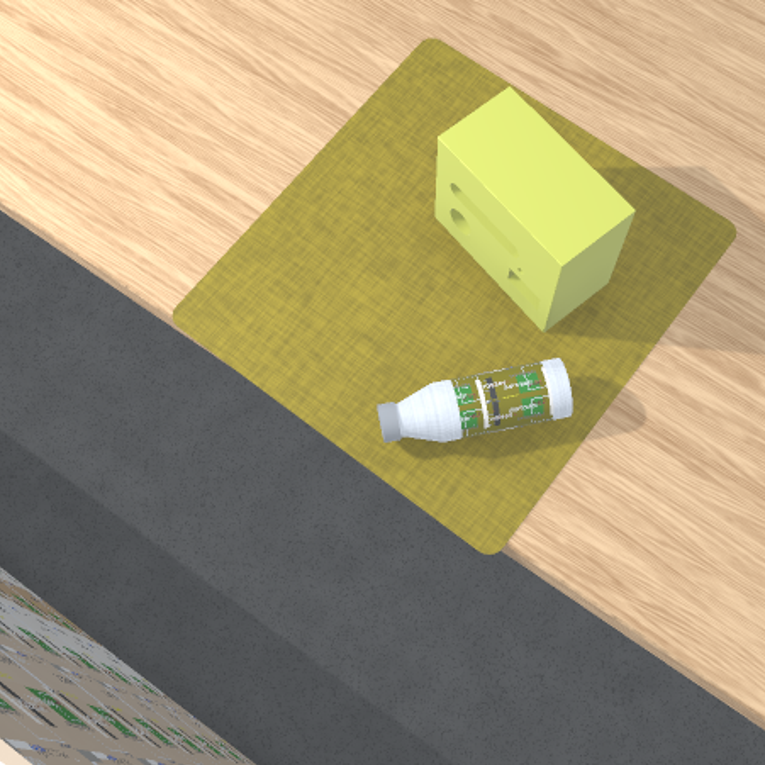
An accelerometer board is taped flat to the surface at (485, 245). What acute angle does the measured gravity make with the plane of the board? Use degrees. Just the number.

0

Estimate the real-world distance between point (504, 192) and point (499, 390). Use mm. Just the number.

148

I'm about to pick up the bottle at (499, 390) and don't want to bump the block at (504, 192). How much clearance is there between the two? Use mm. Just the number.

35

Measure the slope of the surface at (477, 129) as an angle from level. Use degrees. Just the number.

0

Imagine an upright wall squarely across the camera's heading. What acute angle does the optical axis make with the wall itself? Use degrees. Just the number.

21

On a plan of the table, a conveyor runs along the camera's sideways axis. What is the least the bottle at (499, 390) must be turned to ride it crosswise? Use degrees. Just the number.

82

